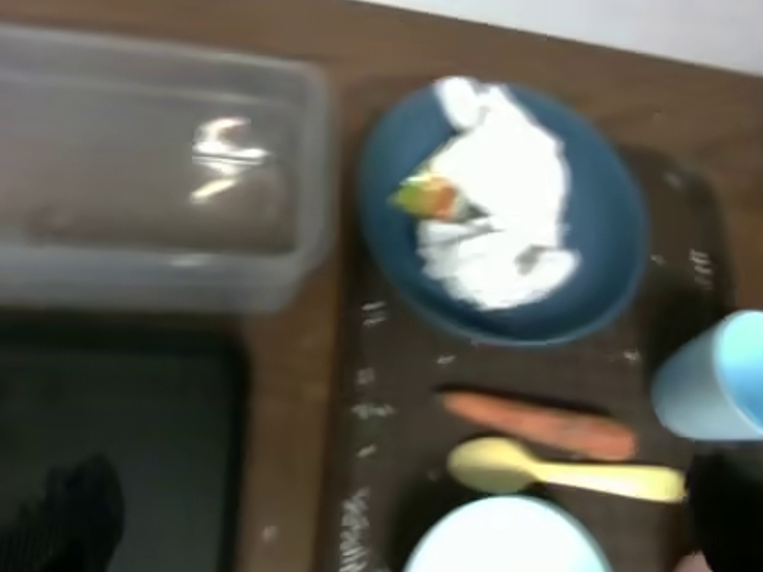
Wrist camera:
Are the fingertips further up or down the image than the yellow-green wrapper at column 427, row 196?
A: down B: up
A
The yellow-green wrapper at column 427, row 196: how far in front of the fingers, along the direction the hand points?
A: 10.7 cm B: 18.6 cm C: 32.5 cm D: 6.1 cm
C
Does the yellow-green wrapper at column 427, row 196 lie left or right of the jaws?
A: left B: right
B
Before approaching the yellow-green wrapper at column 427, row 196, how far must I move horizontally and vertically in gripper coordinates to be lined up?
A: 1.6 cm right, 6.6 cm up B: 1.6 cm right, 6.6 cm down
B
